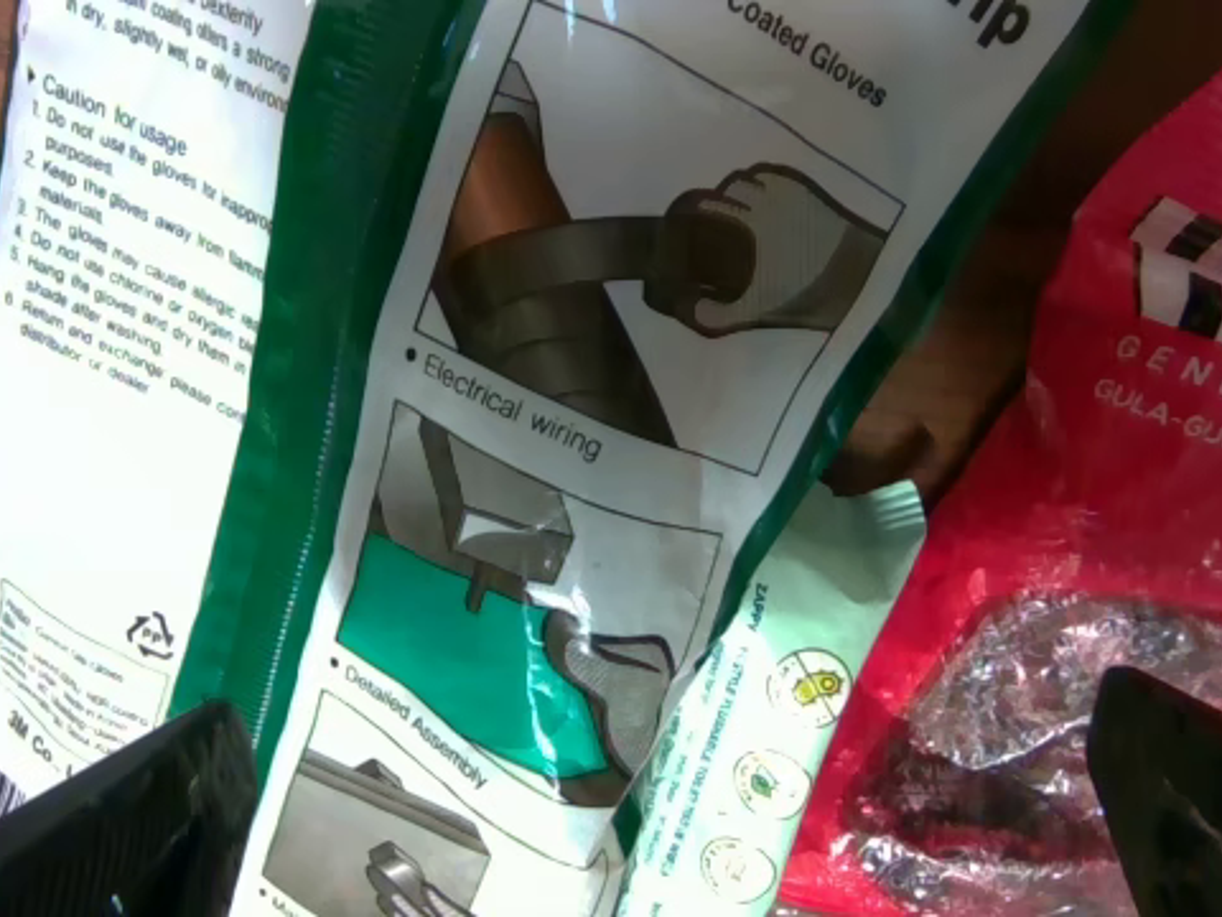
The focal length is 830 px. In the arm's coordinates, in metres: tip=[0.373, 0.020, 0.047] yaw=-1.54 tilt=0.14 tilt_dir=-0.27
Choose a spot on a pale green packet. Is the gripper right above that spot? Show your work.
Pale green packet: pixel (747, 734)
Where the gripper would land: (646, 693)
Error right in the picture ≈ 0.016 m
Error up in the picture ≈ -0.018 m
Picture right, in the arm's axes = (cos(yaw), sin(yaw)) = (cos(-1.54), sin(-1.54)) = (0.031, -1.000)
Picture up, in the arm's axes = (-sin(yaw), cos(yaw)) = (1.000, 0.031)
Move = error right × picture right + error up × picture up = 0.016 × (0.031, -1.000) + (-0.018) × (1.000, 0.031) = (-0.018, -0.017) m
Goal = tip + move = (0.373, 0.020) + (-0.018, -0.017) = (0.355, 0.003) m
Distance to move = √((-0.018)² + (-0.017)²) = 0.025 m
Lined up (within 0.02 m)? 0.025 ≥ 0.02, so no
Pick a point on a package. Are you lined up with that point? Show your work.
Package: pixel (1205, 518)
Where the gripper would land: (646, 693)
Error right in the picture ≈ 0.076 m
Error up in the picture ≈ 0.022 m
Picture right, in the arm's axes = (cos(yaw), sin(yaw)) = (cos(-1.54), sin(-1.54)) = (0.031, -1.000)
Picture up, in the arm's axes = (-sin(yaw), cos(yaw)) = (1.000, 0.031)
Move = error right × picture right + error up × picture up = 0.076 × (0.031, -1.000) + 0.022 × (1.000, 0.031) = (0.024, -0.075) m
Goal = tip + move = (0.373, 0.020) + (0.024, -0.075) = (0.397, -0.055) m
Distance to move = √(0.024² + (-0.075)²) = 0.079 m
Lined up (within 0.02 m)? 0.079 ≥ 0.02, so no
